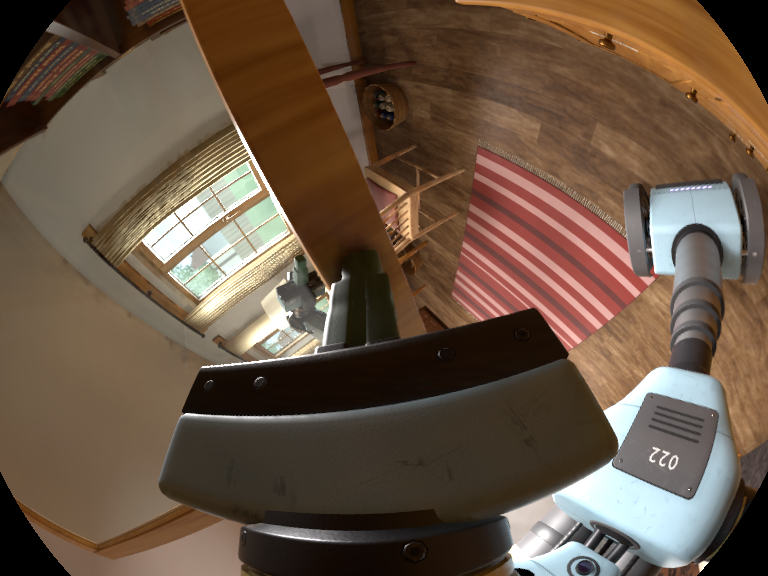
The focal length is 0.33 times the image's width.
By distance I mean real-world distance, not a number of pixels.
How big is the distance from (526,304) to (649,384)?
64.42 inches

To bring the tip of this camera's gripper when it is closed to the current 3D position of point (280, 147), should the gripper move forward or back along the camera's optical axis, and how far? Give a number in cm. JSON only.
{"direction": "back", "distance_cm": 4.7}

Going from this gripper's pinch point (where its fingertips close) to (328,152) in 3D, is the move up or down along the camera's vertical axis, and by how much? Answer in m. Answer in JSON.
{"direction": "up", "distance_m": 0.057}

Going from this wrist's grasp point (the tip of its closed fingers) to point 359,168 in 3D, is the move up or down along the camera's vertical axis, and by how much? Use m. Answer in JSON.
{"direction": "up", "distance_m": 0.053}

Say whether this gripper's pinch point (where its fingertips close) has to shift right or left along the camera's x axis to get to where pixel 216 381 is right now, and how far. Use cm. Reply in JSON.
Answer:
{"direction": "left", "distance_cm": 4.0}

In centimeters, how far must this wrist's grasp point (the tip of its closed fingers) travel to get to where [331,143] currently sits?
7.3

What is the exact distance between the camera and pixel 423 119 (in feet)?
4.648

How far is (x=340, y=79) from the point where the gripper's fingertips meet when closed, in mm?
1308

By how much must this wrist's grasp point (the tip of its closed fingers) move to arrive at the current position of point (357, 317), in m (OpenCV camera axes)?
(0.002, 0.025, -0.053)

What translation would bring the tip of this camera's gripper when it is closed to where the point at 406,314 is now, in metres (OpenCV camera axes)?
(0.029, 0.033, 0.043)

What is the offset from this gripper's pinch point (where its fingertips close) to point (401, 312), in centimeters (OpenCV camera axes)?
(2.5, 3.2, 3.9)

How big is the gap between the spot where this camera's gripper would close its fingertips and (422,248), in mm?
2478

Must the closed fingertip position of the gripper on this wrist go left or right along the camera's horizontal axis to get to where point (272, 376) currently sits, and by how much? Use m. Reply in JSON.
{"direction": "left", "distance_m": 0.019}

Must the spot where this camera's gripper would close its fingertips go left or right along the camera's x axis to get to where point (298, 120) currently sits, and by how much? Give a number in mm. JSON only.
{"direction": "left", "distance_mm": 31}

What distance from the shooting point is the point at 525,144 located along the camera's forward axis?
39.21 inches

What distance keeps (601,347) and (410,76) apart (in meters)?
2.142

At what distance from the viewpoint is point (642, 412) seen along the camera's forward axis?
0.631 feet

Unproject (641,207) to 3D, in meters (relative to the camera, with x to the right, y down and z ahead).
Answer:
(0.825, -0.258, 0.494)

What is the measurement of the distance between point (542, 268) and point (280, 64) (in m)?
1.679

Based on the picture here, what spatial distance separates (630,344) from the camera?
3.310 ft
